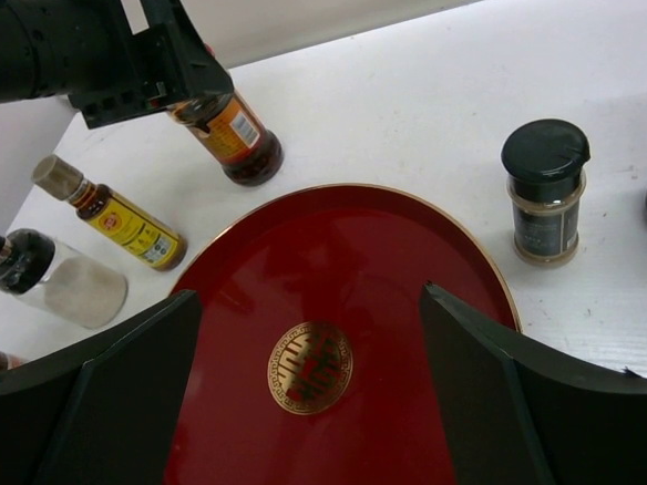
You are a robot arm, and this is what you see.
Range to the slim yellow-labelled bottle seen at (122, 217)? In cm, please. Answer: 38.3 cm
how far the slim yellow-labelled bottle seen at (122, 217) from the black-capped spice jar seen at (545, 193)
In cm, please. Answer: 33.3 cm
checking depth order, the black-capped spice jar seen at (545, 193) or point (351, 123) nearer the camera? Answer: the black-capped spice jar seen at (545, 193)
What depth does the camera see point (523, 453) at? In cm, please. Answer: 7.3 cm
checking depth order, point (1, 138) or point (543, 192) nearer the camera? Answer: point (543, 192)
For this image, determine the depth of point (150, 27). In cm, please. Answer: 27.9 cm
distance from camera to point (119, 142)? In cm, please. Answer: 62.7 cm
